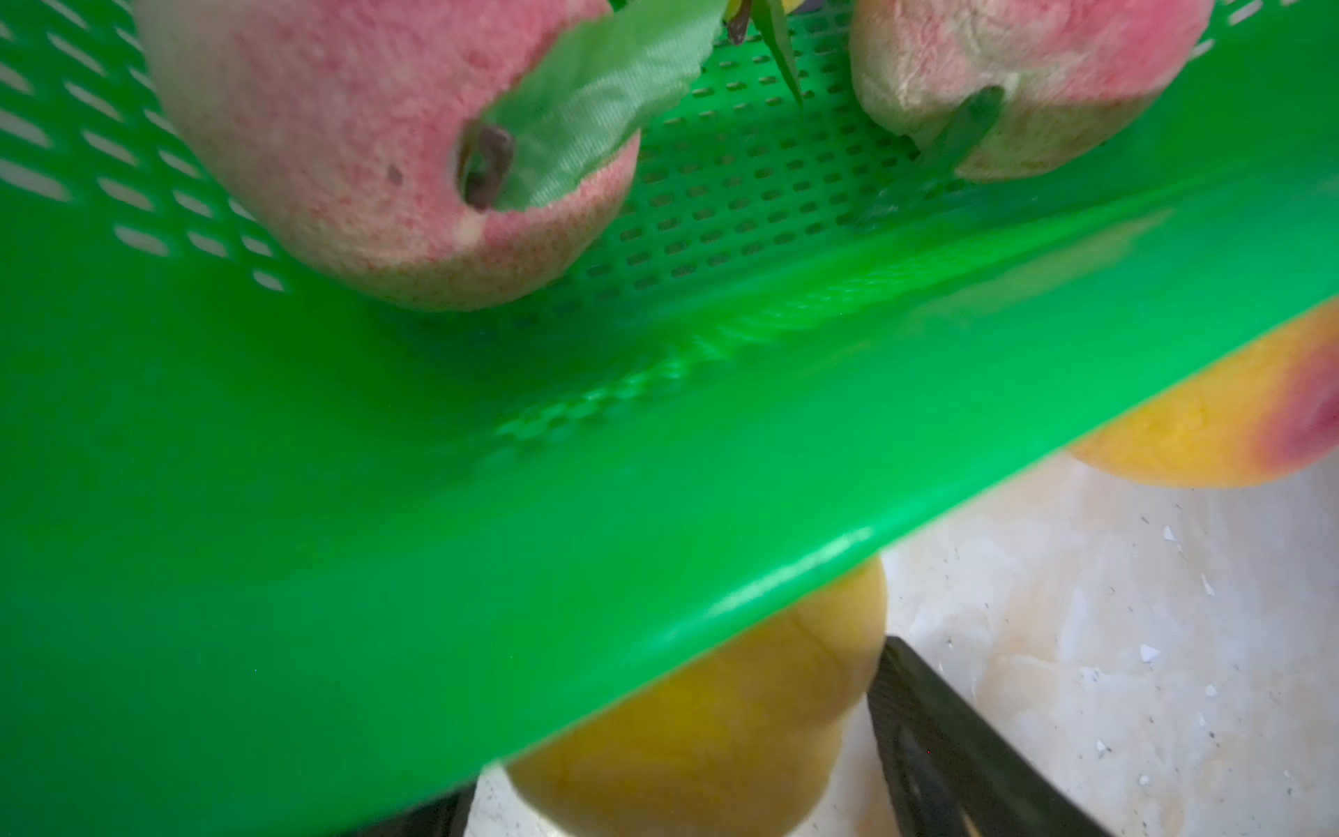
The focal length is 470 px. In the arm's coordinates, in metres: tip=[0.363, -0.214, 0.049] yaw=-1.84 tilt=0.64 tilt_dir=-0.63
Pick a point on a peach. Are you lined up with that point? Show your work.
Peach: pixel (323, 100)
Going straight down, the gripper lands at: (643, 616)
Offset right in the picture ~ -0.053 m
Offset up in the picture ~ 0.081 m
Picture right, in the arm's axes = (cos(yaw), sin(yaw)) = (cos(-1.84), sin(-1.84)) = (-0.266, -0.964)
Picture up, in the arm's axes = (-sin(yaw), cos(yaw)) = (0.964, -0.266)
Move = offset right * picture right + offset up * picture up = -0.053 * (-0.266, -0.964) + 0.081 * (0.964, -0.266) = (0.092, 0.030) m
Goal = tip + move = (0.363, -0.214) + (0.092, 0.030) = (0.455, -0.184) m
Distance to move = sqrt(0.092**2 + 0.030**2) = 0.097 m
Lined up (within 0.02 m)? 0.097 >= 0.02, so no
